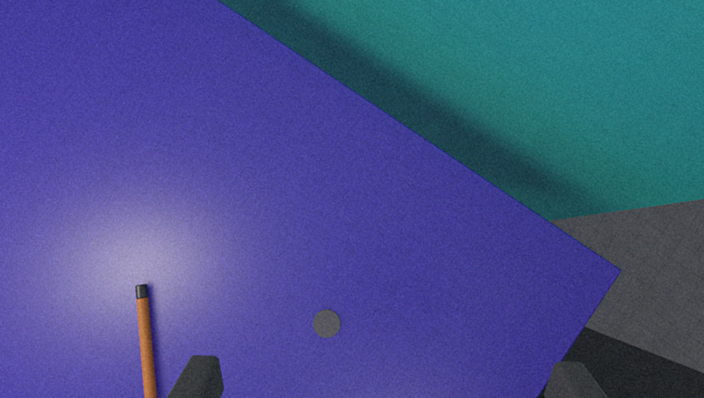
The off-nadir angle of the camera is 8 degrees.
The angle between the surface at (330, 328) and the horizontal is 0 degrees.
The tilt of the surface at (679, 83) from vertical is 0 degrees.
